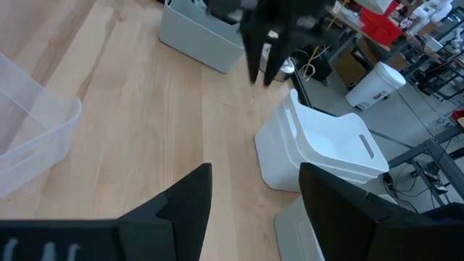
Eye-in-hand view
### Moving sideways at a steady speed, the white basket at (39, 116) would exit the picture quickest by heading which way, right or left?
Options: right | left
left

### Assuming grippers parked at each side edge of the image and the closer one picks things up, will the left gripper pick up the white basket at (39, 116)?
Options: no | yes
yes

